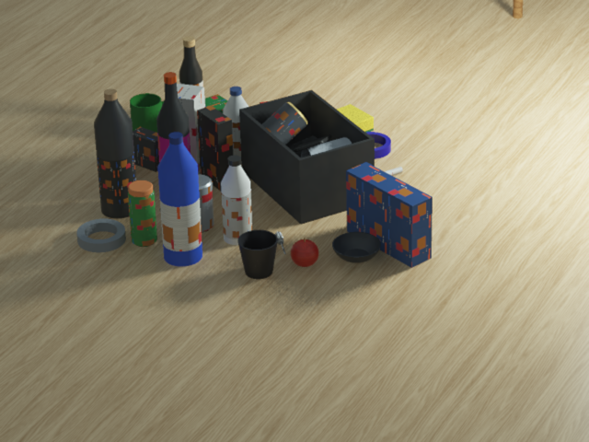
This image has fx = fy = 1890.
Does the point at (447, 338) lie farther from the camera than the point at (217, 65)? Nope
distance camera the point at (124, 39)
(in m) Somewhere near 5.30 m.
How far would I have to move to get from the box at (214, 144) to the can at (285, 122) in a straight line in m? Around 0.18 m, point to point.
